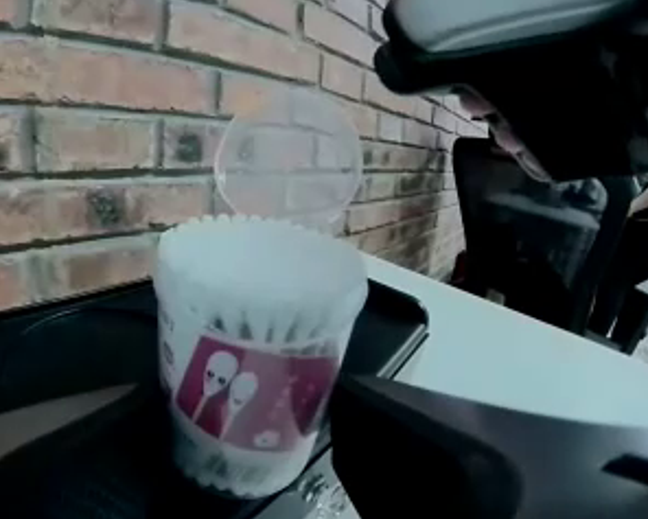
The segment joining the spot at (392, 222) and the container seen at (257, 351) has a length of 73 cm.
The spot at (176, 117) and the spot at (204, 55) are 7 cm apart.
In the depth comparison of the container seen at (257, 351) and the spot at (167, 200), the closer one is the container seen at (257, 351).
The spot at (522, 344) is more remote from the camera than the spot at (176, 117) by 8 cm.
